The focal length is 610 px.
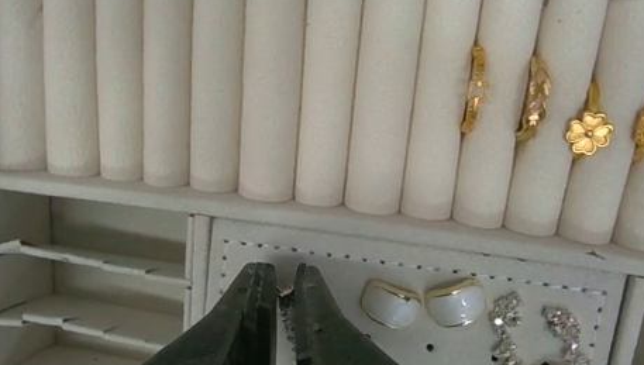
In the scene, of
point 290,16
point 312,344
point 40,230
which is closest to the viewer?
point 312,344

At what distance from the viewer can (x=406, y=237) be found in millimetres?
147

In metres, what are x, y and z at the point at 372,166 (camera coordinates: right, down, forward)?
(0.012, -0.004, 0.152)

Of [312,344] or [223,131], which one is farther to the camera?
[223,131]

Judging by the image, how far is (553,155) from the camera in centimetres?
14.6

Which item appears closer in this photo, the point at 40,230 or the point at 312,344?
the point at 312,344

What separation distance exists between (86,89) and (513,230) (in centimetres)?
11.4

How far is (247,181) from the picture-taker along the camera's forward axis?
0.157 meters

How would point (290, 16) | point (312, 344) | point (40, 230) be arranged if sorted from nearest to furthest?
point (312, 344) < point (290, 16) < point (40, 230)

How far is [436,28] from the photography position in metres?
0.144

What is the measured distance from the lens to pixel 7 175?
6.21 inches

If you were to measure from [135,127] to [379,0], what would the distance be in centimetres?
7.0

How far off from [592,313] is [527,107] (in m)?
0.052

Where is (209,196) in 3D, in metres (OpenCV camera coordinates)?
(-0.029, 0.004, 0.155)

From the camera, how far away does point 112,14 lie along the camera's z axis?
152 millimetres

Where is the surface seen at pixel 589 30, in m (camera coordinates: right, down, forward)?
(0.060, -0.034, 0.139)

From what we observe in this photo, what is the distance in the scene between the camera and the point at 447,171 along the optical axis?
0.496 feet

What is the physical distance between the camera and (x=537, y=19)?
0.141 metres

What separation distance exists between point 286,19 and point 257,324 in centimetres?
7.4

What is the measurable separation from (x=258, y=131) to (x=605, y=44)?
0.274 feet

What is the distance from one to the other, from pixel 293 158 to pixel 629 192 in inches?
3.22

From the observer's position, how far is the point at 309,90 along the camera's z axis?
0.151m
